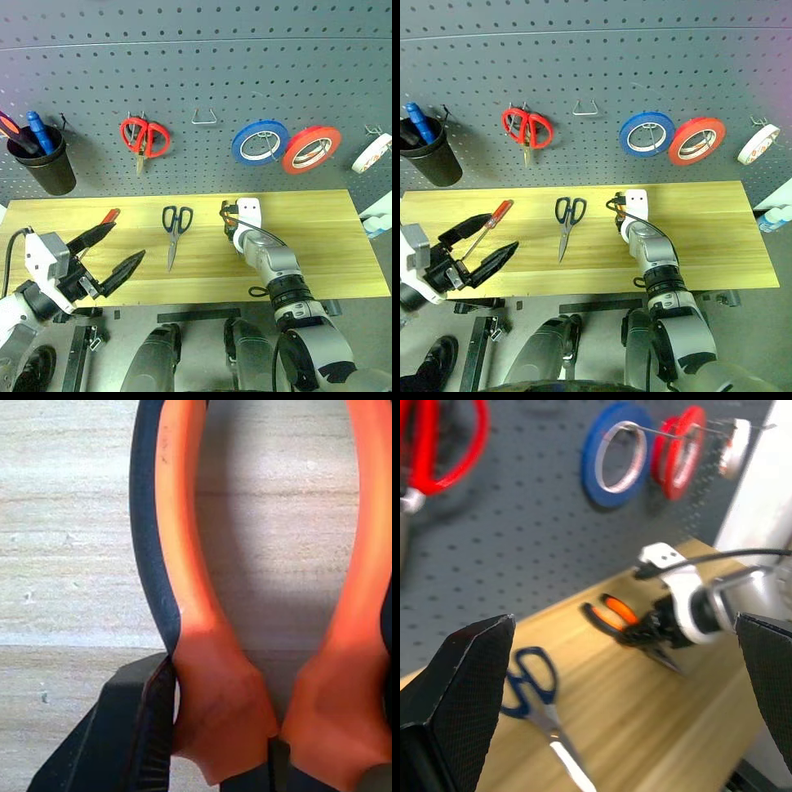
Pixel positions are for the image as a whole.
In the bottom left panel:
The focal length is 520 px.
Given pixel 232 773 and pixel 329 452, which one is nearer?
pixel 232 773

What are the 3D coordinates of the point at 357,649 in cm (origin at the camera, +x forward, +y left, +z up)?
(8.7, -2.8, -0.9)

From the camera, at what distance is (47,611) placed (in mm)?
119

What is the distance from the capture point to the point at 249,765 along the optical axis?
0.09 metres

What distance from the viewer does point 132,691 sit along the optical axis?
7.7 cm

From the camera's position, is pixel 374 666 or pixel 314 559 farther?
pixel 314 559

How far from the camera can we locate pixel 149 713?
0.244 feet

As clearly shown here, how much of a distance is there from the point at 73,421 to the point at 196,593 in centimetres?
6.5

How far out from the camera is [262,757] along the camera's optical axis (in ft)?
0.28

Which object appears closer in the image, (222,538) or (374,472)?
(374,472)

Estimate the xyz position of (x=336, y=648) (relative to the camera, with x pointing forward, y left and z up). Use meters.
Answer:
(0.088, -0.024, -0.009)

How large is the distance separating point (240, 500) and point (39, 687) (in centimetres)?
6.1

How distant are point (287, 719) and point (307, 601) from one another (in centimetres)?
3.0

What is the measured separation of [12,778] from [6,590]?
4.3 centimetres

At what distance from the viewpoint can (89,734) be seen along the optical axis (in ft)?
0.23

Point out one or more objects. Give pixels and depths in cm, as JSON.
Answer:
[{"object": "pliers", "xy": [219, 693], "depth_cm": 8.9}]

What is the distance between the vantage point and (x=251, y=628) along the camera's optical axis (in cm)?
11.1

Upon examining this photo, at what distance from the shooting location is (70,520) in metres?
0.12
